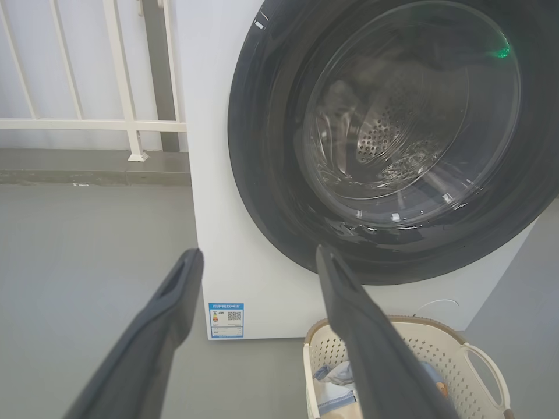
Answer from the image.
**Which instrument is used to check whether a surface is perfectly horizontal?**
A spirit level

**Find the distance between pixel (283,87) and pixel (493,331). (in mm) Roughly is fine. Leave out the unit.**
727

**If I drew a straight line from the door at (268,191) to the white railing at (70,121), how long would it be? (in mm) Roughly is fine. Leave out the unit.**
903

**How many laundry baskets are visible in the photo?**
One basket

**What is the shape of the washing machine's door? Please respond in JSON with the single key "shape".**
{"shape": "round"}

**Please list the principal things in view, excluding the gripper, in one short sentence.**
The photo shows a front-loading washing machine with a label, a basket holding cloth items, a railing and a grey floor.

